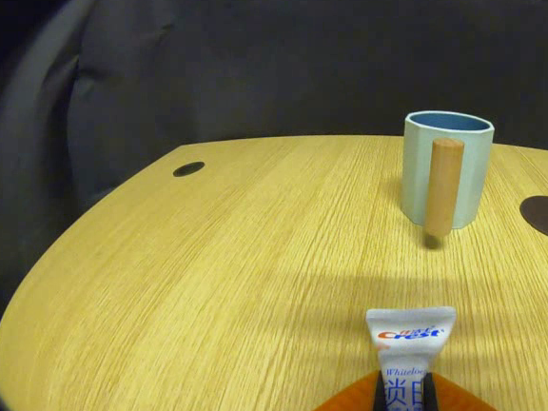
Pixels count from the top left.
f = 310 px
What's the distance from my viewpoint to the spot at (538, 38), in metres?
0.265
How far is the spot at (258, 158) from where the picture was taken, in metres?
0.508
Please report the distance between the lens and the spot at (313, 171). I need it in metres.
0.418
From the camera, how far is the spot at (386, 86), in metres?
0.442
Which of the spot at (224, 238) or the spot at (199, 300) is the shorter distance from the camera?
spot at (199, 300)
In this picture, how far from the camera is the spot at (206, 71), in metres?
0.560
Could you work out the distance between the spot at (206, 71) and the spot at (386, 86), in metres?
0.355
